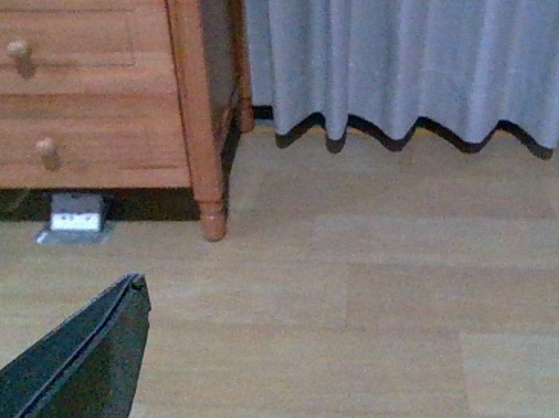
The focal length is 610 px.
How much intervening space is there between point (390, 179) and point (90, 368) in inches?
41.83

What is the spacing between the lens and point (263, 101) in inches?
45.81

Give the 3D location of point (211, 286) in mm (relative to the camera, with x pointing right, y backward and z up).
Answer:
(-96, -909, -110)

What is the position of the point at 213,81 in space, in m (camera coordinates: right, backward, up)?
(-0.091, -0.842, 0.177)

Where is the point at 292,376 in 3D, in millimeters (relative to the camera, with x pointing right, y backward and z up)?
(18, -762, -203)

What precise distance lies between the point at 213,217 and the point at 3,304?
1.025 ft

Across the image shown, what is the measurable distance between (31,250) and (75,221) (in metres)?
0.079

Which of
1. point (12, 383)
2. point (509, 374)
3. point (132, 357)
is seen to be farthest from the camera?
point (509, 374)

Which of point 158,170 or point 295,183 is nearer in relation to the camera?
point 158,170

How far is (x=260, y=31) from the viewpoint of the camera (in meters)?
1.077

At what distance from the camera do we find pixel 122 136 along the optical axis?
857mm

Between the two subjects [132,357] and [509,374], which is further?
[509,374]

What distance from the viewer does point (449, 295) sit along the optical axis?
861 millimetres

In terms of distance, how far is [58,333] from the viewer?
3.47 inches

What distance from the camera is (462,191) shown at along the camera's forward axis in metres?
1.075

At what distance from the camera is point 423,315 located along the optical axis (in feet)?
2.727

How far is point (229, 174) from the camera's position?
1.156 m

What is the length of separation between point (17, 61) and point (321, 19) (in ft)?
1.603

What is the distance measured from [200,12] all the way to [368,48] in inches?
15.15

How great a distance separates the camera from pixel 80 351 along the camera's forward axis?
0.277 ft

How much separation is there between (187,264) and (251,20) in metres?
0.442

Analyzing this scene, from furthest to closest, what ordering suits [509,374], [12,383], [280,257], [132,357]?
1. [280,257]
2. [509,374]
3. [132,357]
4. [12,383]

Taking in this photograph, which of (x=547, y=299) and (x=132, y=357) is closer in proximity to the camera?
(x=132, y=357)
